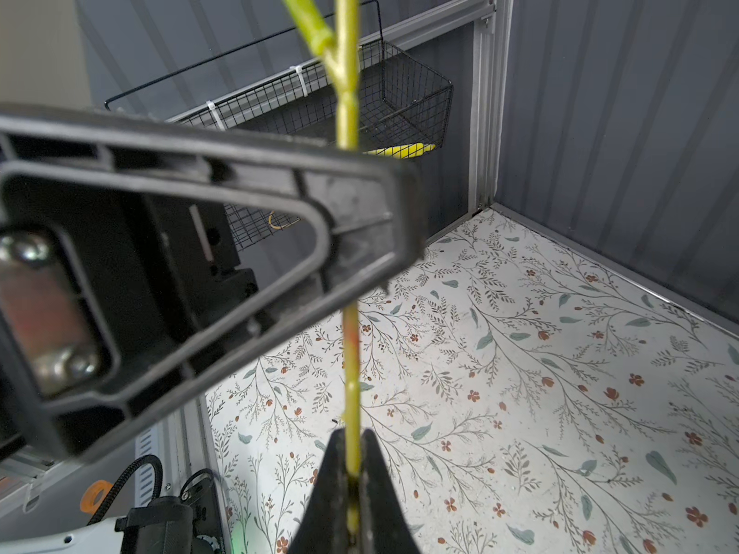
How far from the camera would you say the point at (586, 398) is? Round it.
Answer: 17 inches
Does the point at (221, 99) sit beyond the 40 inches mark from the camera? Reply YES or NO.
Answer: NO
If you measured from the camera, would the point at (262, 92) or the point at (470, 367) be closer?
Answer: the point at (262, 92)
